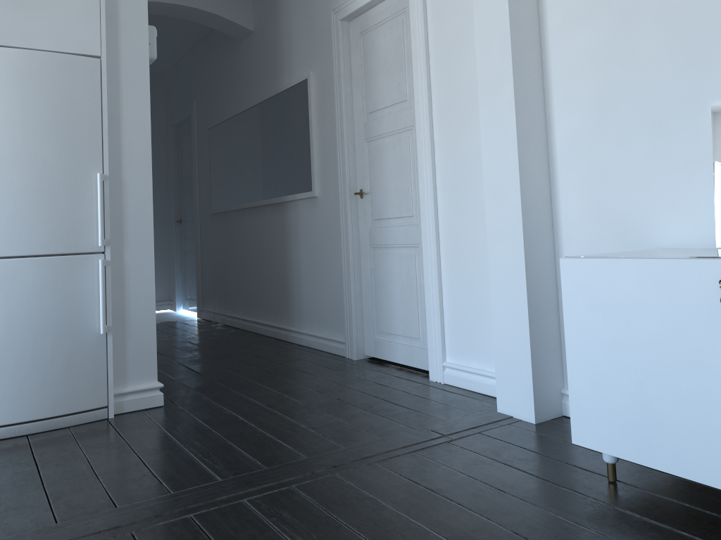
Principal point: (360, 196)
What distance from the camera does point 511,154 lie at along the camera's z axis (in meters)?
2.75

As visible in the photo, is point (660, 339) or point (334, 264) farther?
point (334, 264)

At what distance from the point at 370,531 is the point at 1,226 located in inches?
85.0

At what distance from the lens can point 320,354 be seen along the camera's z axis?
14.7 feet

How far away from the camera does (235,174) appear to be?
6027mm

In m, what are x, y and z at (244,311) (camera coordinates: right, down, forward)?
(-1.10, 1.10, 5.91)

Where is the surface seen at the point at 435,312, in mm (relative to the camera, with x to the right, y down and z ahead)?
(420, 653, 3473)

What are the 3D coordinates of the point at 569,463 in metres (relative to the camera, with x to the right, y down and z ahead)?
(0.74, 0.95, 2.19)

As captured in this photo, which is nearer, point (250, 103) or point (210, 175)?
point (250, 103)

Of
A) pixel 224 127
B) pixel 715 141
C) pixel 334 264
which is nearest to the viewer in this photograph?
pixel 715 141

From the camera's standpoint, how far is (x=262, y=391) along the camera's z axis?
345 cm

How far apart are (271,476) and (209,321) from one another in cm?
463

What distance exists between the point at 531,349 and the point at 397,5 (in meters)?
2.28

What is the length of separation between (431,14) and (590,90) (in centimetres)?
121

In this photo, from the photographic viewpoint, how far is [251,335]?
18.1ft

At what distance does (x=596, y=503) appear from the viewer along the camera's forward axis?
1.87m

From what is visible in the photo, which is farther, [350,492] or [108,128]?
[108,128]

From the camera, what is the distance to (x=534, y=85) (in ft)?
9.23

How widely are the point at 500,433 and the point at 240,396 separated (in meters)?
1.47

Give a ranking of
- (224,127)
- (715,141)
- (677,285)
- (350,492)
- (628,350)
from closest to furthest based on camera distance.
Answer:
(677,285)
(628,350)
(350,492)
(715,141)
(224,127)

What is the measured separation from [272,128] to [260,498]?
12.0ft

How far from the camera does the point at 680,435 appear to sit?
5.70 ft

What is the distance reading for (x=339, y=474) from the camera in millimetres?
2196
